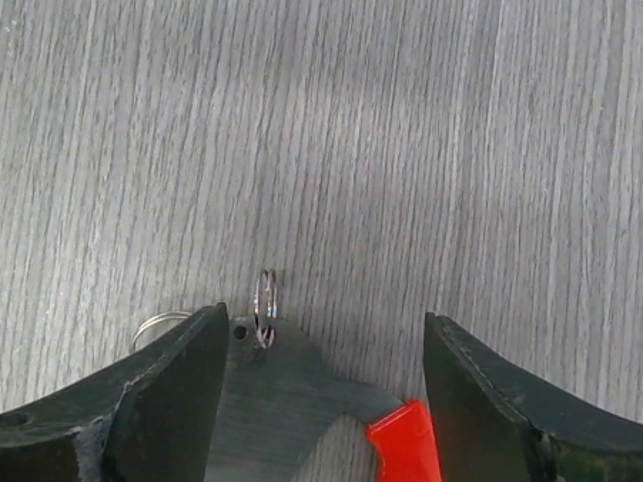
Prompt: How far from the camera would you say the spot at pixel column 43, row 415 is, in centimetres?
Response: 7.8 cm

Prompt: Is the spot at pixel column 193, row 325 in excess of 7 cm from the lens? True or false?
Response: True

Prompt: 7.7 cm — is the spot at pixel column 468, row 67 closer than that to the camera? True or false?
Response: False

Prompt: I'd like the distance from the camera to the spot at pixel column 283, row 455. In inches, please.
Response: 6.6 in

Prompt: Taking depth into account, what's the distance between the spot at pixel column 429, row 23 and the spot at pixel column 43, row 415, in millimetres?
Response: 161 mm

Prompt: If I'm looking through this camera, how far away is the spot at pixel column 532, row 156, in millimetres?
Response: 184 mm

